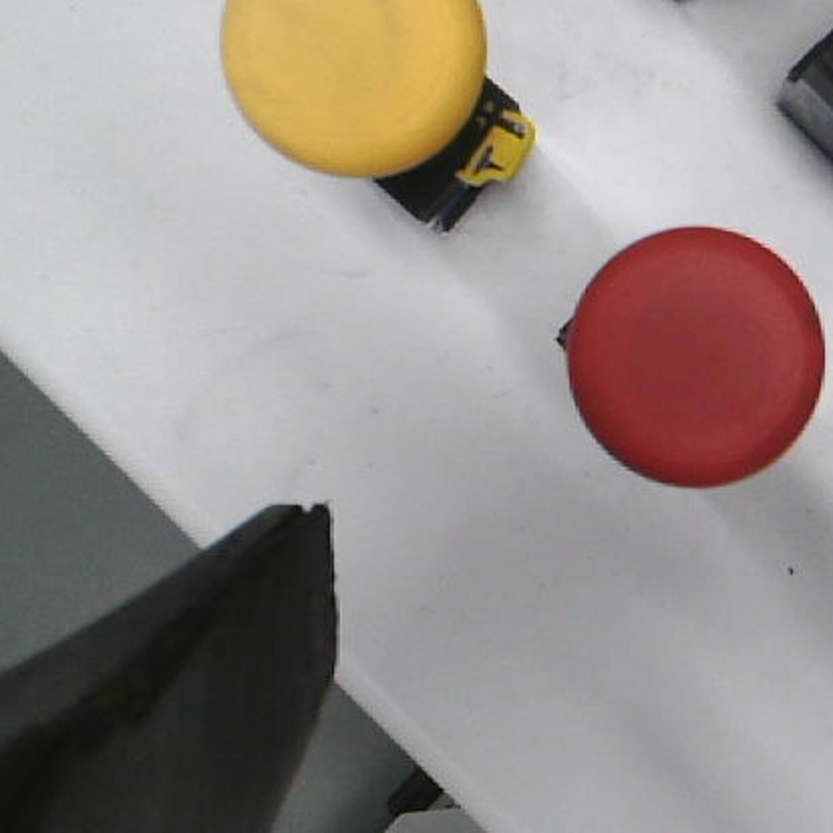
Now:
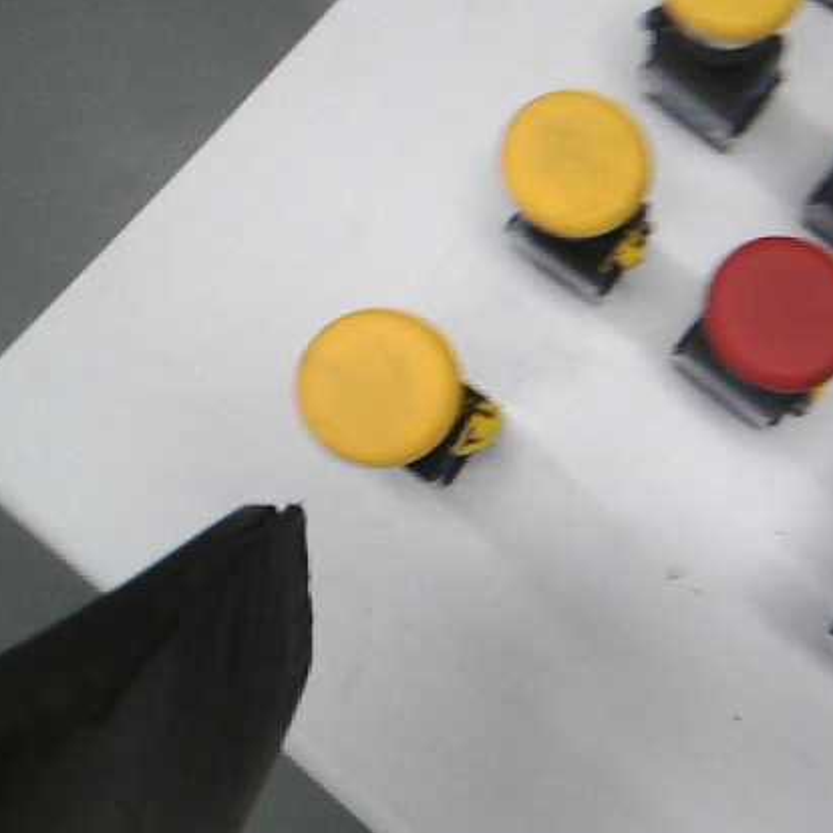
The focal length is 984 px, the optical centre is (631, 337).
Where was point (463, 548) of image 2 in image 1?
[462, 319]
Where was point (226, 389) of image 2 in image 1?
[139, 57]
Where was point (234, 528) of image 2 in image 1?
on the gripper
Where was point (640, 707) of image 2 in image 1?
[678, 548]
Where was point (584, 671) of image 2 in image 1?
[609, 495]
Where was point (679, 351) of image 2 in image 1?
[795, 77]
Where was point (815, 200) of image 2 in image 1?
out of view
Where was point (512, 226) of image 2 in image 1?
out of view
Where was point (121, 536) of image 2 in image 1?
out of view
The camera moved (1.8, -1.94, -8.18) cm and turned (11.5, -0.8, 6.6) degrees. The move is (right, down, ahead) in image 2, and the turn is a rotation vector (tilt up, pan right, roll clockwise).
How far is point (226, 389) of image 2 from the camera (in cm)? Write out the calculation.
In image 1: (139, 57)
Lens distortion: small
With the camera's turn undone = (139, 57) rotated by (-11.5, 0.8, -6.6) degrees = (154, 317)
Parallax in x = 154 - 226 = -72 px
Pixels from centre = 154 - 631 = -477 px
Depth = (focal length · move right - pixels from centre · move ahead) / parallax = (984 · 1.8 - (-477) · (-8.18)) / (-72) = (1771.2 - 3901.86) / (-72) = -2130.66 / (-72) = 29.6 cm
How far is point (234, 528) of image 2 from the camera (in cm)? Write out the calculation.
In image 1: it moves with the camera, so can't triangulate
Depth by eye ≈ 9.7 cm
